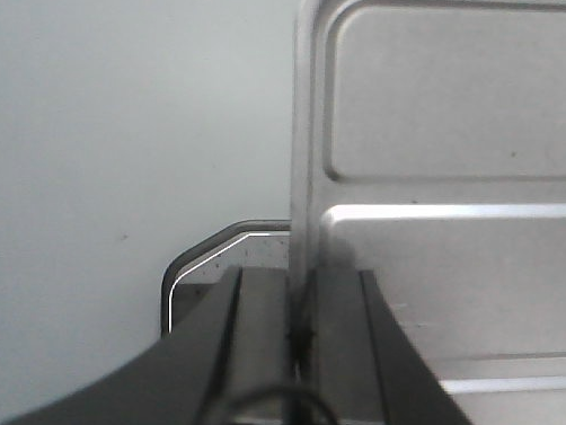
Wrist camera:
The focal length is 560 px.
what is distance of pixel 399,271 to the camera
Depth: 13.0 cm.
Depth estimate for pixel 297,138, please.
Around 11.8 cm.
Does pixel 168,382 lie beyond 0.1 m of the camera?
No
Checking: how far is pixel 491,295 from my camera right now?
Maybe 13.5 cm.
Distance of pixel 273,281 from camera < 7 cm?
No
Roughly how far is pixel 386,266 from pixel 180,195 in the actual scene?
Estimated: 84.3 cm.
